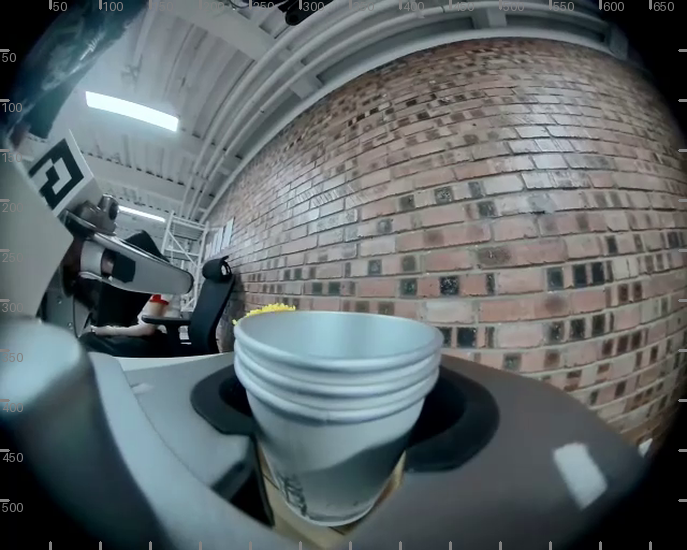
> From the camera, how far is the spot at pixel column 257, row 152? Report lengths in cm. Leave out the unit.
133.6
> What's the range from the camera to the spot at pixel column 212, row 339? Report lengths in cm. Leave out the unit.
73.3
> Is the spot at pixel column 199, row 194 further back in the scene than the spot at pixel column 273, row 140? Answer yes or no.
yes
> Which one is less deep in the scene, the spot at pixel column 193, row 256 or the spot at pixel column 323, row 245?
spot at pixel column 323, row 245
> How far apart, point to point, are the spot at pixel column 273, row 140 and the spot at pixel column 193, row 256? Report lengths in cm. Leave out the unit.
201.6
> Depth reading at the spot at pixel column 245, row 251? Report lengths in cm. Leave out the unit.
98.0
